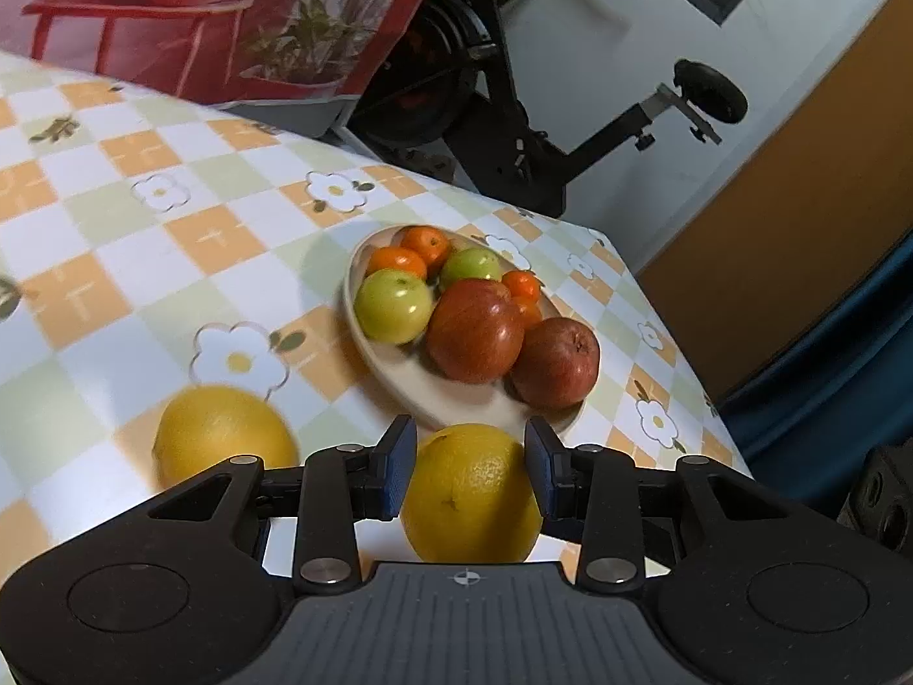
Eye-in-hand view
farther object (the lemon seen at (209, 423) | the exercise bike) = The exercise bike
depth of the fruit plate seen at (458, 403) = 30.6 cm
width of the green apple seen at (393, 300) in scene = 4.6 cm
